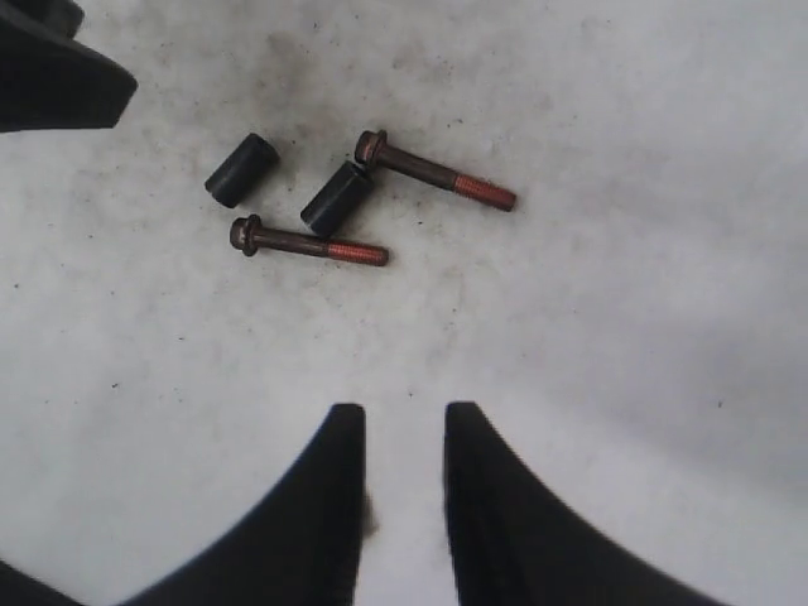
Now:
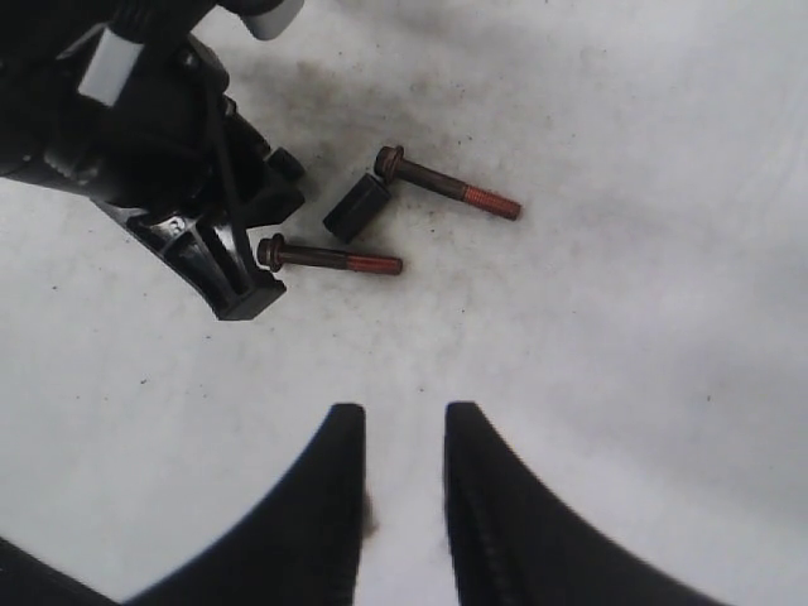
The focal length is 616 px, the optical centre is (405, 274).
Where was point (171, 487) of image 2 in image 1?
[148, 496]
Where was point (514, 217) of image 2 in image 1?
[509, 208]
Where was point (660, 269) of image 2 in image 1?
[669, 264]
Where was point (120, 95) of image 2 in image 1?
moved
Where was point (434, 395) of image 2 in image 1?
[427, 396]
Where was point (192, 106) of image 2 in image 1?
moved
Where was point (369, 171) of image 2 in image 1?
[349, 157]
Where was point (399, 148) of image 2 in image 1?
[382, 133]
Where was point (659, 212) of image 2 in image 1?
[668, 202]
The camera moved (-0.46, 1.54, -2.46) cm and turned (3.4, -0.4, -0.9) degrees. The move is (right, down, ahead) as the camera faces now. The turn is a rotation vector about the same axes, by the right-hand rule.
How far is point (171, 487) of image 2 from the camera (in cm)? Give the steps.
In image 1: (148, 496)
Lens distortion: small
With the camera's turn undone = (148, 496) rotated by (-3.4, 0.4, 0.9) degrees = (143, 533)
Parallax in y = 533 − 487 = 46 px
Pixels from centre = 533 − 274 = 259 px
Depth = (focal length × move down − pixels from centre × move ahead) / parallax = (616 × 1.54 − 259 × (-2.46)) / 46 = (948.64 − (-637.14)) / 46 = 1585.78 / 46 = 34.5 cm
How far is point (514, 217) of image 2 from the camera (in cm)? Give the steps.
In image 1: (509, 208)
Lens distortion: small
With the camera's turn undone = (509, 208) rotated by (-3.4, 0.4, 0.9) degrees = (514, 246)
Parallax in y = 246 − 217 = 29 px
Pixels from centre = 246 − 274 = -28 px
Depth = (focal length × move down − pixels from centre × move ahead) / parallax = (616 × 1.54 − (-28) × (-2.46)) / 29 = (948.64 − 68.88) / 29 = 879.76 / 29 = 30.3 cm
